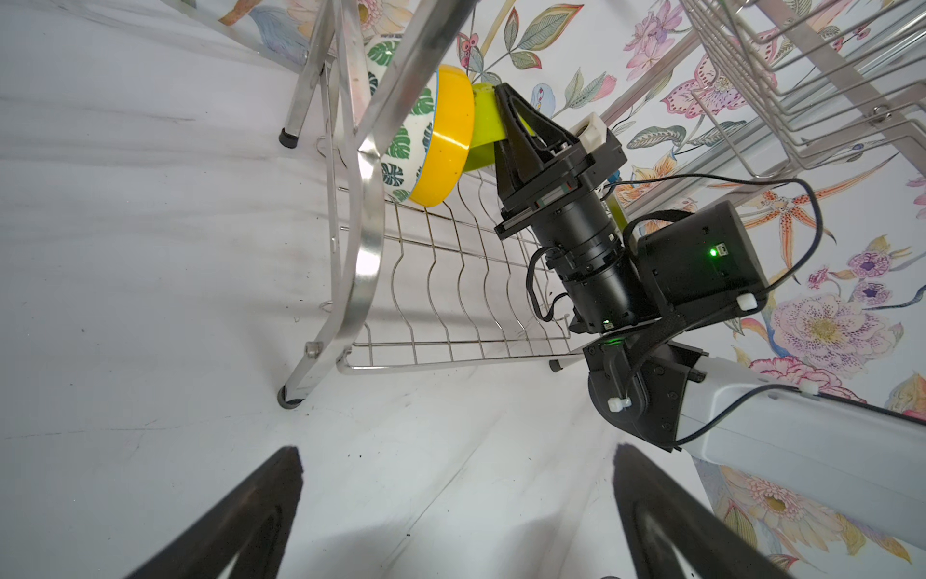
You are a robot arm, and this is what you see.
Input: What is the projected distance from the fingertips to the lime green bowl @ (483, 125) along the approach direction?
[A] 22 cm [B] 31 cm [C] 43 cm
Output: [A]
Input: How does the arm need to move the fingertips, in the gripper frame, to reach the yellow bowl @ (445, 145)?
[A] left: 1 cm / up: 6 cm / forward: 19 cm [B] left: 1 cm / down: 6 cm / forward: 19 cm
Output: [A]
Input: Compared with the jaws, is the lime green bowl @ (483, 125) on the left or the right?
[A] right [B] left
Output: [A]
